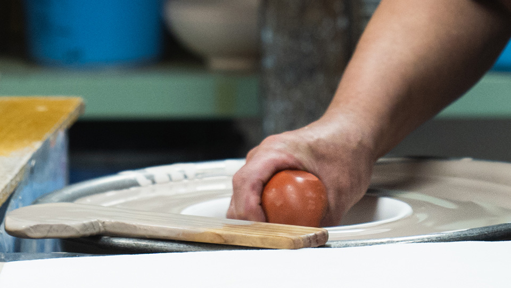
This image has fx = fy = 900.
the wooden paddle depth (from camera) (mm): 691
